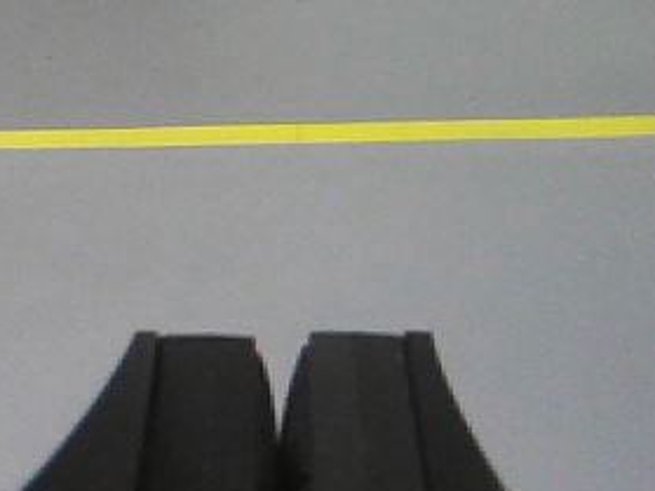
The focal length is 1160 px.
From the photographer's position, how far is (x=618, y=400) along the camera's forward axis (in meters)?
1.33

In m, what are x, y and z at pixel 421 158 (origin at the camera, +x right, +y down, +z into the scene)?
(0.139, -0.129, 1.714)

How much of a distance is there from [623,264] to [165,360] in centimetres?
140.9

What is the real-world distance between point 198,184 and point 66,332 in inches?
13.23

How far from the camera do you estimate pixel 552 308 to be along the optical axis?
1.45 meters

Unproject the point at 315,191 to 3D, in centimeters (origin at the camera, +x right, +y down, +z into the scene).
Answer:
(-1.7, -7.7, 165.7)

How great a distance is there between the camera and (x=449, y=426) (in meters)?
0.14

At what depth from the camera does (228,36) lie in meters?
2.04

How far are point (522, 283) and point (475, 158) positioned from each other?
0.28 meters

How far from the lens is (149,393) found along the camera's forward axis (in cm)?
12.0

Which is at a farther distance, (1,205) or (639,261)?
(1,205)

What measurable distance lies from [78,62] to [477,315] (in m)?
0.91

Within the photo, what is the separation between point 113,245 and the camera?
5.185ft

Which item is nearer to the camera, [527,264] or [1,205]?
[527,264]

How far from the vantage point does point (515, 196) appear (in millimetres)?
1636

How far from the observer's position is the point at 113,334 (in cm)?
143.2

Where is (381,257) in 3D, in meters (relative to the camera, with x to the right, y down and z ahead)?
(0.071, 0.015, 1.536)

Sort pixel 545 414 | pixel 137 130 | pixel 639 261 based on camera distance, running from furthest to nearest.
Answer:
pixel 137 130 > pixel 639 261 > pixel 545 414

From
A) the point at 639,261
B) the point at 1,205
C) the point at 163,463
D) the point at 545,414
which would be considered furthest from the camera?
the point at 1,205

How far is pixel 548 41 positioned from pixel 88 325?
3.179 ft

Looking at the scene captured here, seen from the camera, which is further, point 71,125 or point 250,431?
point 71,125

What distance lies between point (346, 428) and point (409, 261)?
141.8 cm

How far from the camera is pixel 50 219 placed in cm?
162.9
